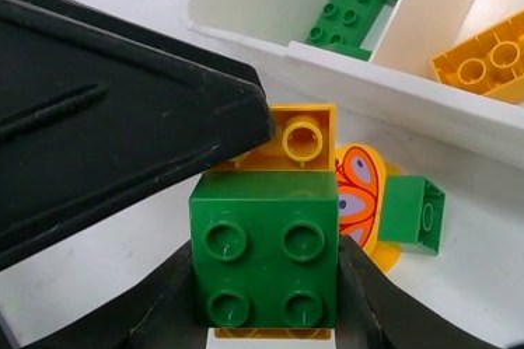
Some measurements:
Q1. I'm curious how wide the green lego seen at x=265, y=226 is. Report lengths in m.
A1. Approximately 0.031 metres.

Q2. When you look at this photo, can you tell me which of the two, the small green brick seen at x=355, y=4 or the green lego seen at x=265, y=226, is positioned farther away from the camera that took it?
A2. The small green brick.

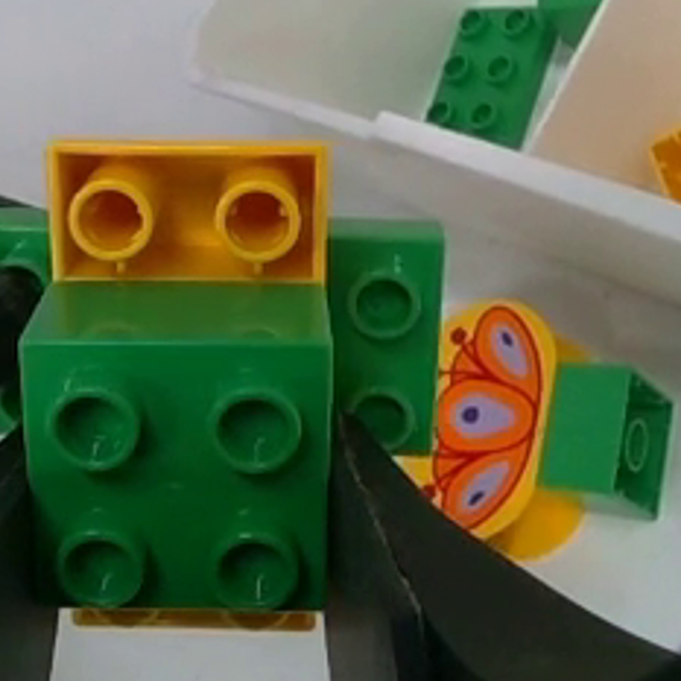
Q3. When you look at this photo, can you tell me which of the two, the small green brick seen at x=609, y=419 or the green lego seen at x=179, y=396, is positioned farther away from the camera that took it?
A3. The small green brick.

